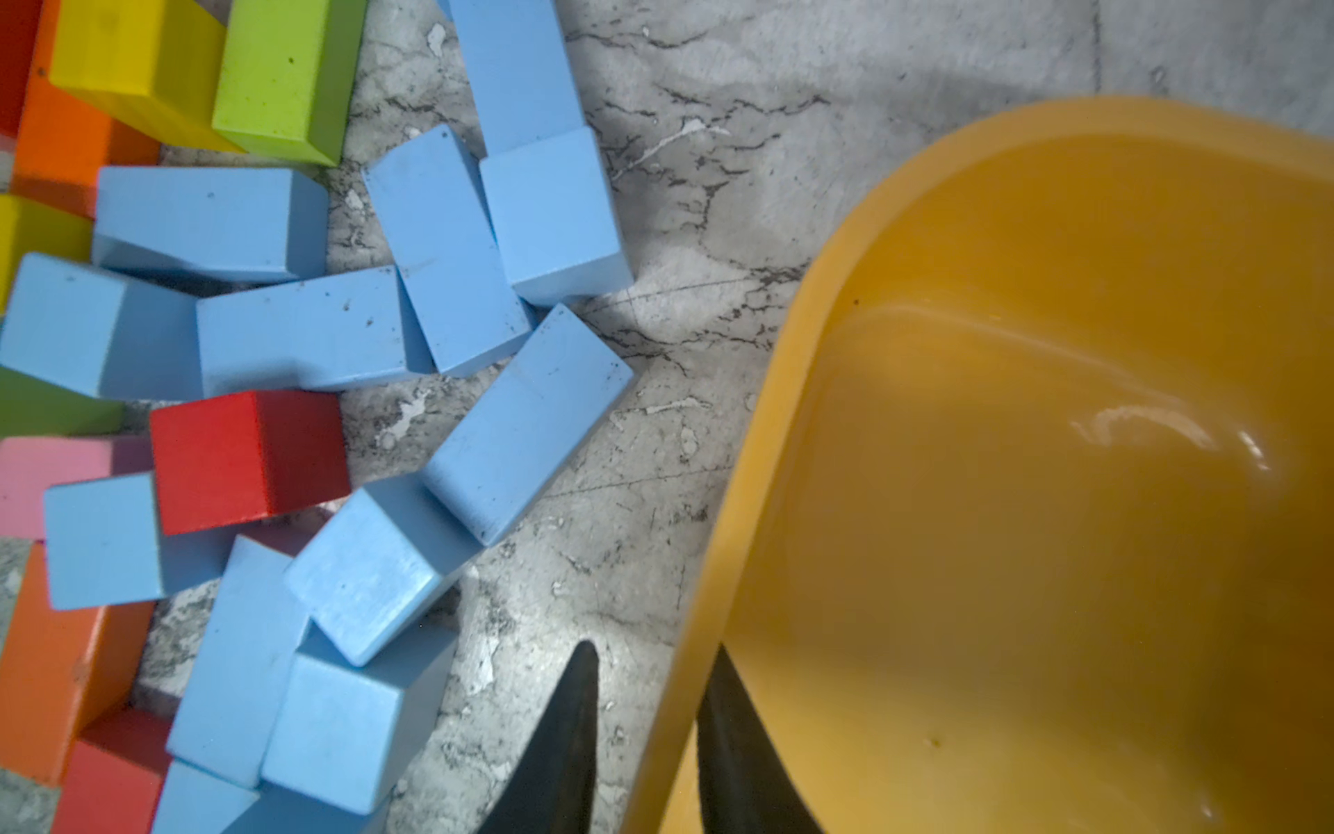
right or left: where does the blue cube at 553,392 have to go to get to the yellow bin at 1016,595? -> right
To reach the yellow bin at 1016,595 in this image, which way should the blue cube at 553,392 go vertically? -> down
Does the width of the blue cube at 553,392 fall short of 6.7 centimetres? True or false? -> true
